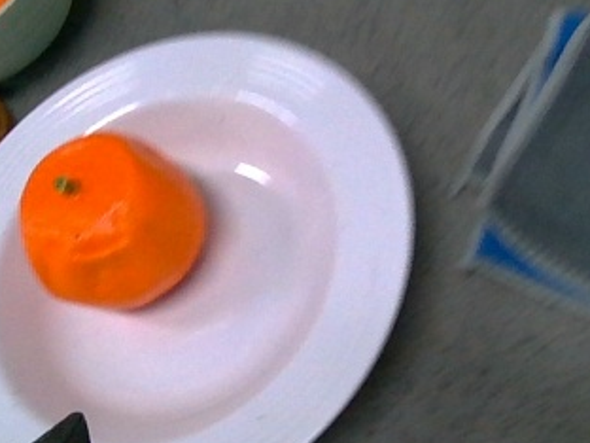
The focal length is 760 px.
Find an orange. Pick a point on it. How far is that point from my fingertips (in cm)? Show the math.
Where the fingertips would meet: at (383, 434), depth ≈ 10.0 cm
Orange: at (110, 212), depth ≈ 29.7 cm
Forward = object depth - fingertip depth = 29.7 - 10.0 = 19.7 cm
Right of the fingertips ≈ -9.2 cm
Down from the fingertips ≈ -4.3 cm
Total distance = √(forward² + right² + down²) = √(19.7² + (-9.2)² + (-4.3)²) = 22.2 cm
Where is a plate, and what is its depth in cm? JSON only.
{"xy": [203, 389], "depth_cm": 31.0}
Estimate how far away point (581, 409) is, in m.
0.271
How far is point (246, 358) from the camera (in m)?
0.313
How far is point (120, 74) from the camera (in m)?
0.370
